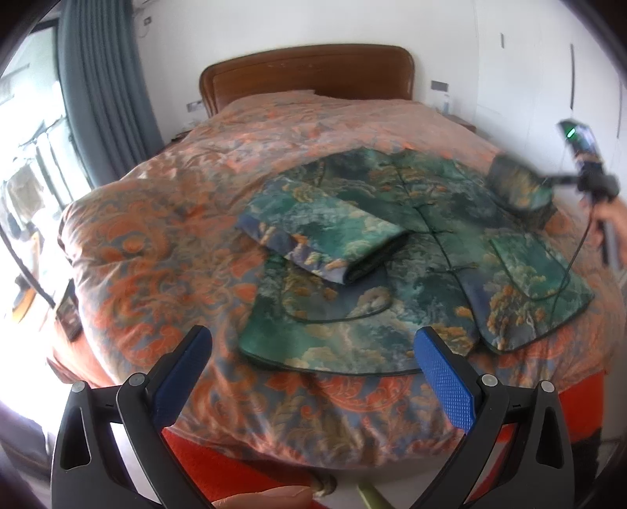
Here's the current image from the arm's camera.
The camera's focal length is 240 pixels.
Does the green patterned jacket @ (x=392, y=305) lie beyond 73 centimeters of the camera? Reply YES or NO. Write 'unknown' for anything that's not in the picture.
Answer: NO
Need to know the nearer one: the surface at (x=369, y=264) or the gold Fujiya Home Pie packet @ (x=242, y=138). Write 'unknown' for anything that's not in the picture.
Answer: unknown
How far does the surface at (x=269, y=341) lie from the point of view of this shot in centimeters?
Answer: Maybe 28.9 centimeters.
How long would a straight line from the surface at (x=169, y=339) to the surface at (x=503, y=289) be in centimeters?
Answer: roughly 50.6 centimeters
Where in the image do you see a quilt-covered bed, and how far from the camera (in centimeters)? Write 'unknown' for anything that's not in the picture.
Answer: (x=165, y=243), 44.3 centimeters
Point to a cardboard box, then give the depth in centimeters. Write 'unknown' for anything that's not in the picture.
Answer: unknown
